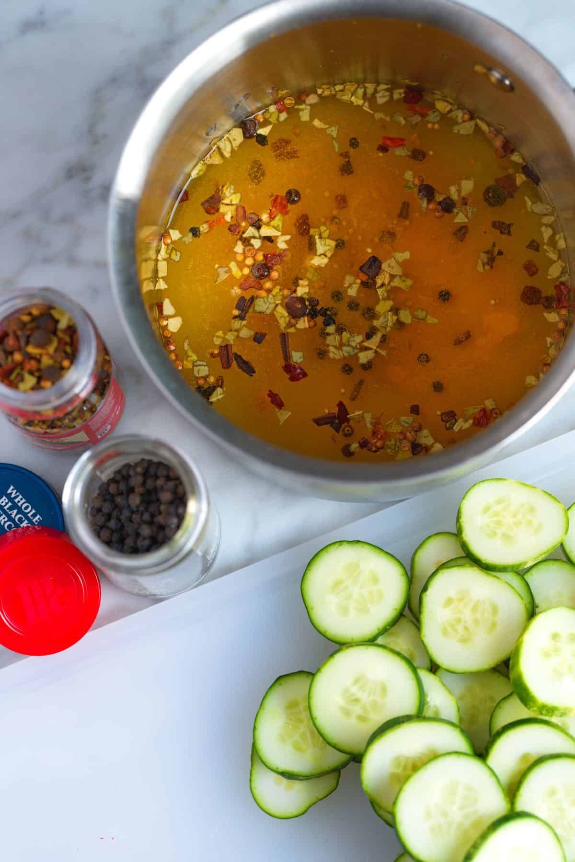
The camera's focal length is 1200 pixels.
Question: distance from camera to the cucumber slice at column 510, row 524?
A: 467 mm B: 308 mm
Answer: A

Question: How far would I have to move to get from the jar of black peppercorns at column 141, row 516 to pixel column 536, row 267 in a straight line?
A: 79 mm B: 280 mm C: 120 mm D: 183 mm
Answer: D

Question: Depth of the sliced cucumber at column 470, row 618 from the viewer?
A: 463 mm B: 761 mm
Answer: A

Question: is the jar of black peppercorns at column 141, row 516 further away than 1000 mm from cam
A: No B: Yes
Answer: A

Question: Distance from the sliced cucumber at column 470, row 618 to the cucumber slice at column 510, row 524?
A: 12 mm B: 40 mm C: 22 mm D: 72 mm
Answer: B

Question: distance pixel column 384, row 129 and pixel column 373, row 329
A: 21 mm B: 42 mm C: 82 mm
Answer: C

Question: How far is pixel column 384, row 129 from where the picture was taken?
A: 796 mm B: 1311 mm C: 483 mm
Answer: C

